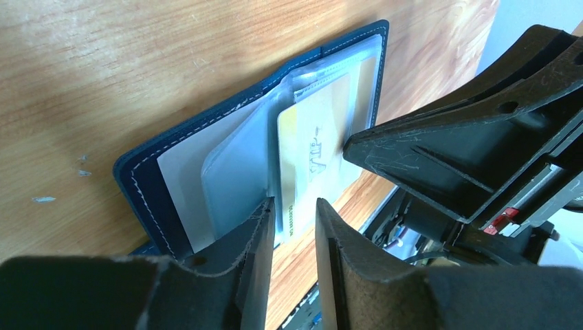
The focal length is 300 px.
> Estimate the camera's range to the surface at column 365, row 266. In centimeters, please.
about 6.9 cm
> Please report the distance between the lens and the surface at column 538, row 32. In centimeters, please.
about 15.2 cm
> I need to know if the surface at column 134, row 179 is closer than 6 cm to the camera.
no
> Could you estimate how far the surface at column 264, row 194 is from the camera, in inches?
about 5.7 in
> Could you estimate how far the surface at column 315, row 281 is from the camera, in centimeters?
about 27.7 cm
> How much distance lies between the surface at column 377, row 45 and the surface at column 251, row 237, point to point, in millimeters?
about 130 mm
